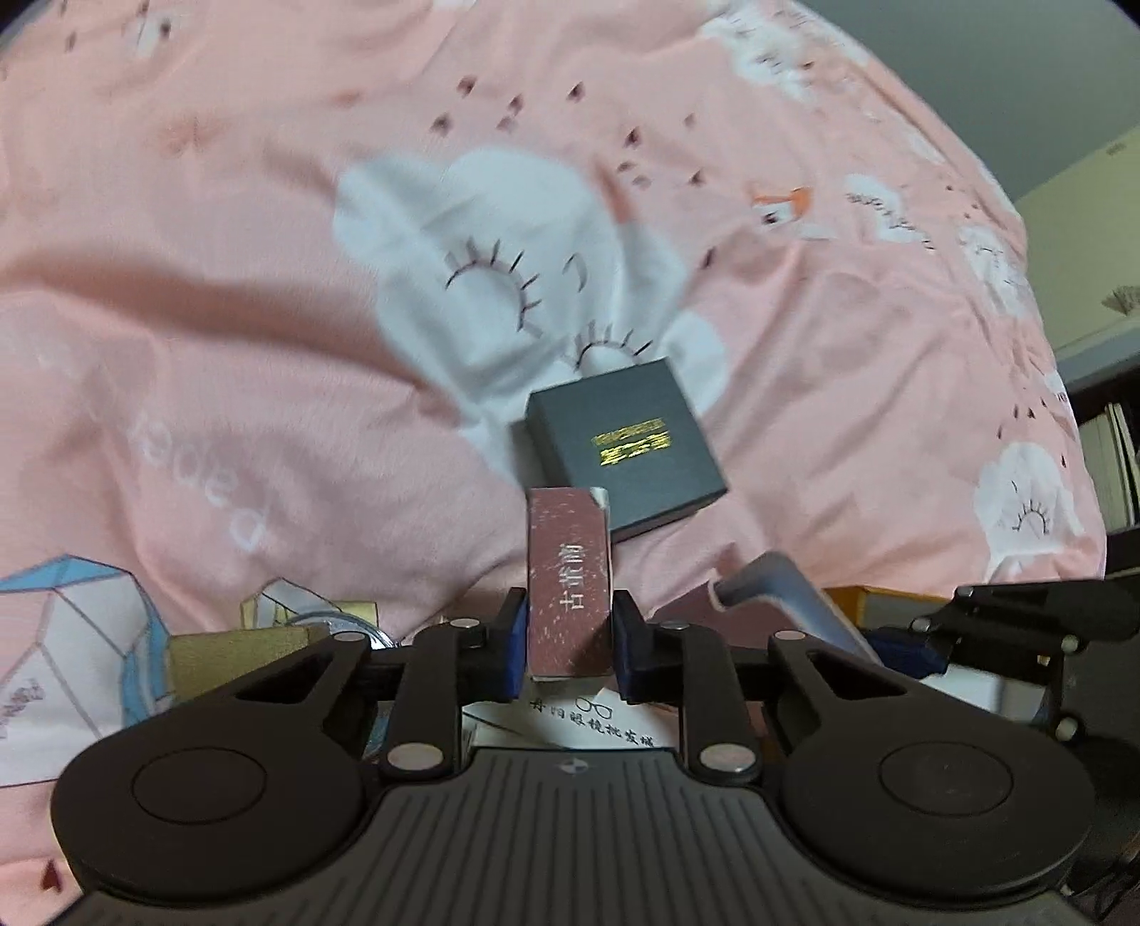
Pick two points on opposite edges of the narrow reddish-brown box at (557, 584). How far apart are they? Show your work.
Physical size ≈ 2.2 cm
Edge pixels: (528, 584), (611, 584)
Size in the image = 611 - 528 = 83 px
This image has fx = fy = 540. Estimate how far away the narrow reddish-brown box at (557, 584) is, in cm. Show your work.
Depth = focal length * physical size / size in the image = 540 * 2.2 / 83 = 14.3 cm
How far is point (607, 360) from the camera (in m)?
0.28
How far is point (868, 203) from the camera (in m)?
0.46
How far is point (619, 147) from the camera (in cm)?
30.9
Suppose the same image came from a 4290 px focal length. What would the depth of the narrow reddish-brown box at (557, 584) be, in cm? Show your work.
Depth = focal length * physical size / size in the image = 4290 * 2.2 / 83 = 113.7 cm
